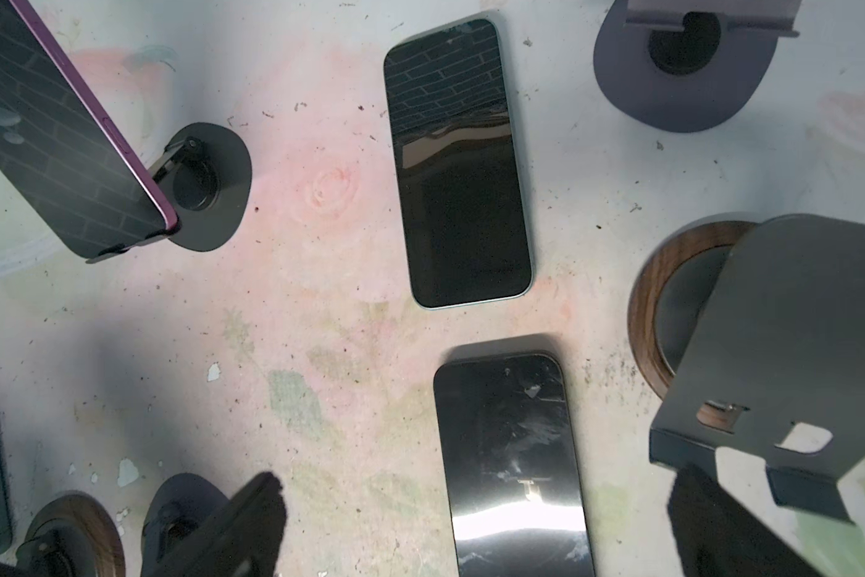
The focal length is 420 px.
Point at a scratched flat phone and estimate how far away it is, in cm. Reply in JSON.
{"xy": [514, 473], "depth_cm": 21.7}
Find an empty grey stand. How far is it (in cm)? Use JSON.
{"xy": [690, 75], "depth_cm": 21.4}
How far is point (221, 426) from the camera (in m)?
0.276
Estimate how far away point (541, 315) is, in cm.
22.7
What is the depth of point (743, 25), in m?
0.155
